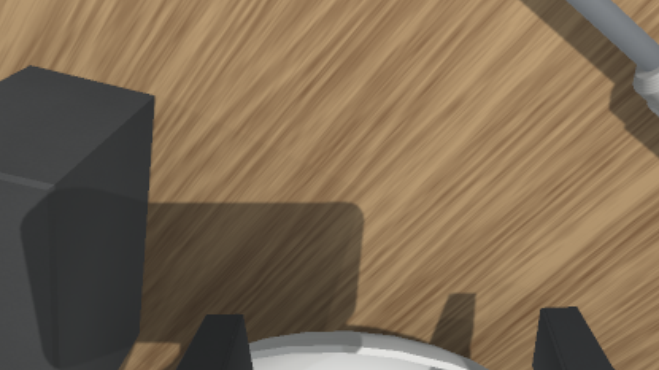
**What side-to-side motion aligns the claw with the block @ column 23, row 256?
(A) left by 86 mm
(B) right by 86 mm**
(A) left by 86 mm

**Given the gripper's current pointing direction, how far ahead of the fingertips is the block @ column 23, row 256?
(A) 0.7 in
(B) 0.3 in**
(B) 0.3 in

